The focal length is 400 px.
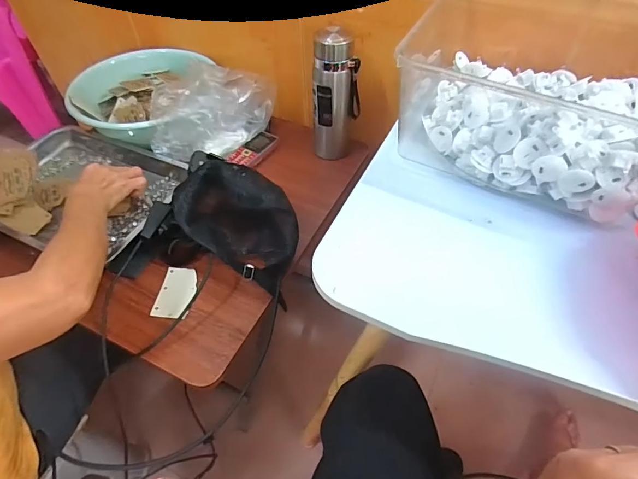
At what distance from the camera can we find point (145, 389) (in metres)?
1.061

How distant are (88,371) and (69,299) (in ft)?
1.024

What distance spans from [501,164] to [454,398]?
2.485ft

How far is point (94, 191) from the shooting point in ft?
1.961

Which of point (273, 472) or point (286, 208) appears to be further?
point (273, 472)

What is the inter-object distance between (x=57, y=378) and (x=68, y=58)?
941 mm

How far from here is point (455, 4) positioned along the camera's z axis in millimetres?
594

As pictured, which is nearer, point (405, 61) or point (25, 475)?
point (405, 61)

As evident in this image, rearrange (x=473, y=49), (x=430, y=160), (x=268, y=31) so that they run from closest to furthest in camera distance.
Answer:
(x=430, y=160) → (x=473, y=49) → (x=268, y=31)

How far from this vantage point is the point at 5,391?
1.870 feet

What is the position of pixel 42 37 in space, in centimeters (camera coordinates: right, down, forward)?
(-79.1, -57.7, 114.8)

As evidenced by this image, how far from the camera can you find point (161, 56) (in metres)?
0.872

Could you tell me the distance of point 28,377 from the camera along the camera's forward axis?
0.624 metres

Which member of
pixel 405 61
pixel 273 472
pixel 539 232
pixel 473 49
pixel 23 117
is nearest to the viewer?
pixel 405 61

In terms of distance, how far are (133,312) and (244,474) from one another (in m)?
0.564

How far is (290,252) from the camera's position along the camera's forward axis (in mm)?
611

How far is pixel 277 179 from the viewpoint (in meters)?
0.780

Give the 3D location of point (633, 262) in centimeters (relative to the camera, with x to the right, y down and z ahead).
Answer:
(32.7, 2.4, 41.7)

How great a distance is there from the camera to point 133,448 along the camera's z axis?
893mm

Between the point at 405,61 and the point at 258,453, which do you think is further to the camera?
the point at 258,453

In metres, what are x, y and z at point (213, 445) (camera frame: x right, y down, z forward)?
(-0.244, 0.475, 0.928)

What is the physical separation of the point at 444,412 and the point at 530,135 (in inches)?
31.24

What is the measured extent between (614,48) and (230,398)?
982 mm
